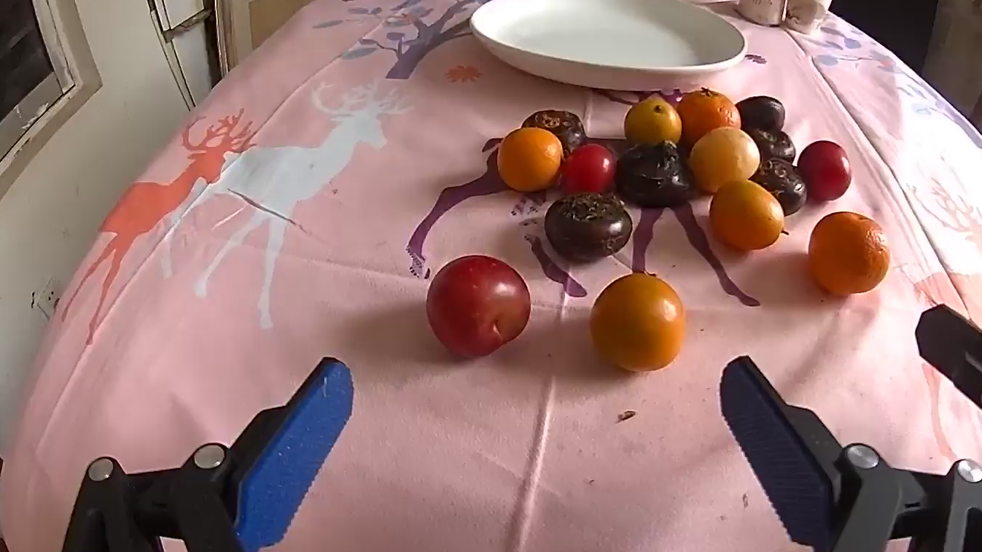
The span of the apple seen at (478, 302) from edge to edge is 4.0 cm.
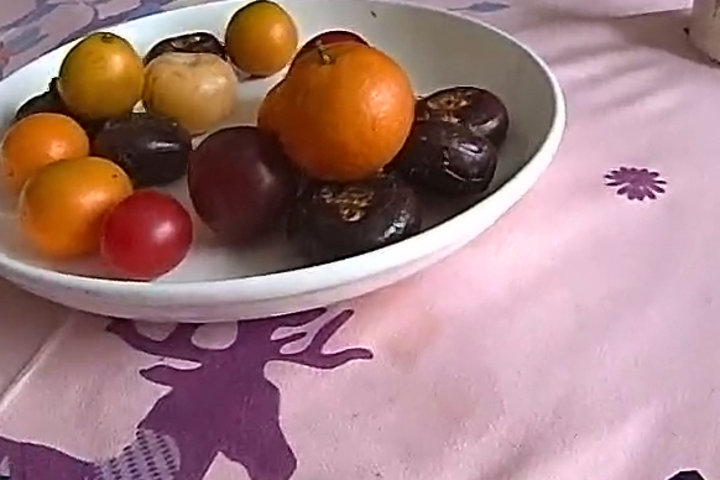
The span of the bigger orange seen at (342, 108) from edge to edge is 4.3 cm.
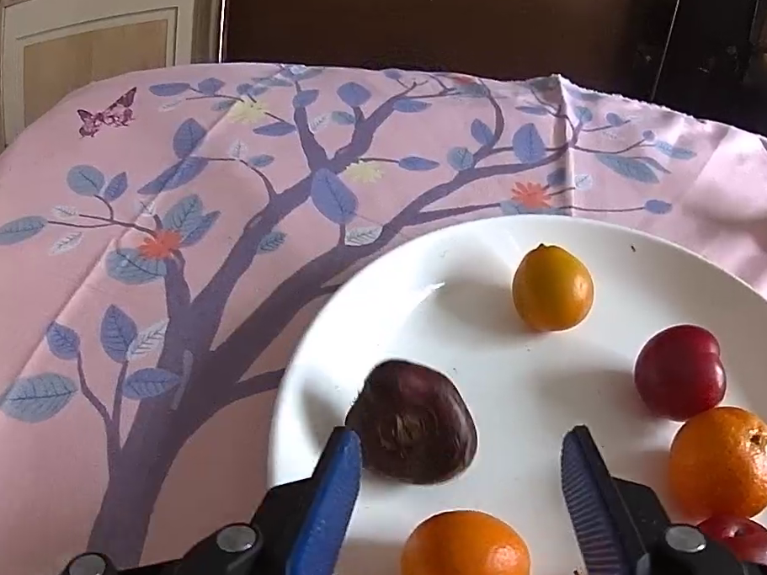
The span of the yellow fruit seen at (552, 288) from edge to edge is 3.7 cm.
